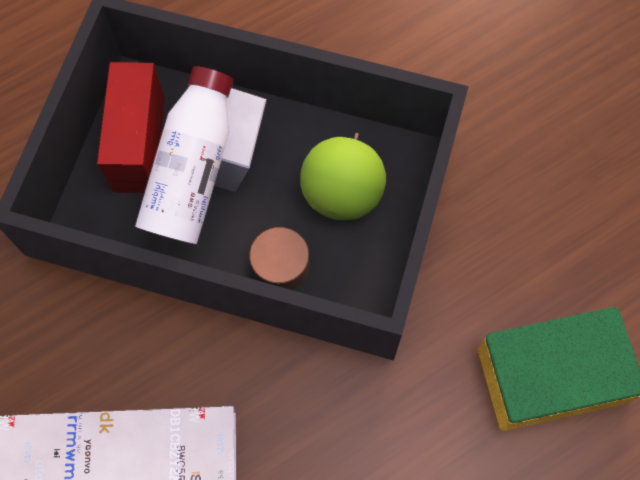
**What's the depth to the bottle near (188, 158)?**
Relative to the camera, the bottle near (188, 158) sits at a depth of 61.1 cm.

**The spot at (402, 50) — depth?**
The z-distance from the camera to the spot at (402, 50) is 76.8 cm.

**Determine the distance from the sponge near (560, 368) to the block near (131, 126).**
The Euclidean distance from the sponge near (560, 368) to the block near (131, 126) measures 36.3 cm.

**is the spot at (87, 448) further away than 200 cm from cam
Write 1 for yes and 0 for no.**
0

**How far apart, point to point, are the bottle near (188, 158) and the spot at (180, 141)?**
A string stretched from the bottle near (188, 158) to the spot at (180, 141) would measure 1.3 cm.

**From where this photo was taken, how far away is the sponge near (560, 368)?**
From the lens, the sponge near (560, 368) is about 62.7 cm away.

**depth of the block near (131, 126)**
In camera coordinates, the block near (131, 126) has a depth of 67.9 cm.

